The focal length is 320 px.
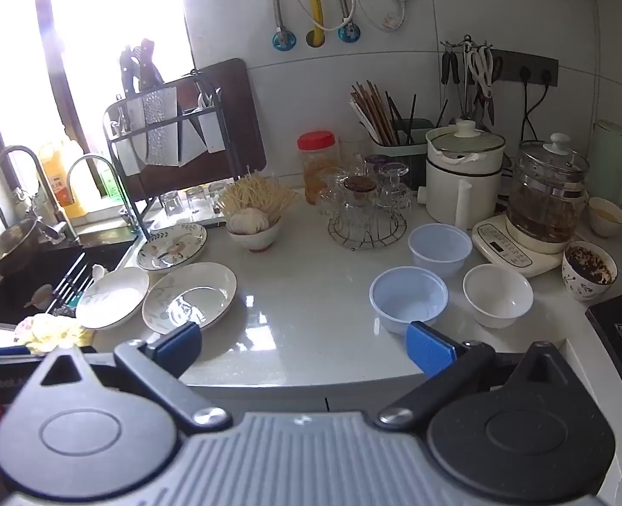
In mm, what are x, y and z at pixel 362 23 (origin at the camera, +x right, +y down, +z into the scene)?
(127, -549, 611)

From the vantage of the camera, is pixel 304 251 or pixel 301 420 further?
pixel 304 251

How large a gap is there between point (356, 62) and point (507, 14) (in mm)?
476

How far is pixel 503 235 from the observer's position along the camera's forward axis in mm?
540

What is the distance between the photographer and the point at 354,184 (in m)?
0.56

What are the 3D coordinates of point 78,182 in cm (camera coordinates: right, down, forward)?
(-80.5, -24.1, 86.8)

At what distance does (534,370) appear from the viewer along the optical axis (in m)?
0.07

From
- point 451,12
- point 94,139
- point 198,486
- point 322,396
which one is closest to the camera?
point 198,486

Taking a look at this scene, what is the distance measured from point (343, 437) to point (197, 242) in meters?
0.73

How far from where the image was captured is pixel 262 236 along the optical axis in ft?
2.02

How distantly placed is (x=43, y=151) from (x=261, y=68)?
832 millimetres

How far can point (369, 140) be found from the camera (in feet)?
2.35

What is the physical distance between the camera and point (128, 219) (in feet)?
2.74

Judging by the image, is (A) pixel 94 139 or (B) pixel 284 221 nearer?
(B) pixel 284 221

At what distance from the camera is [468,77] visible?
58.9 centimetres

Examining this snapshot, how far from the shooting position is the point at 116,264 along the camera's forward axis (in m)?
0.84

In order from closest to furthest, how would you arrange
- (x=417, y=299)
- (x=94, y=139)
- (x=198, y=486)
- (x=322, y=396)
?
(x=198, y=486), (x=322, y=396), (x=417, y=299), (x=94, y=139)

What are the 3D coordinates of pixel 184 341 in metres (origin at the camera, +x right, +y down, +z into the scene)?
(-0.047, 0.033, 0.109)

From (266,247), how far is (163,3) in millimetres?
740

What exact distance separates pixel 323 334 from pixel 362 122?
504 mm

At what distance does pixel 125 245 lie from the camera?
2.665 ft

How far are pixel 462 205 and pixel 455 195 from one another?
0.05 meters

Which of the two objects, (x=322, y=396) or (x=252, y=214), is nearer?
(x=322, y=396)
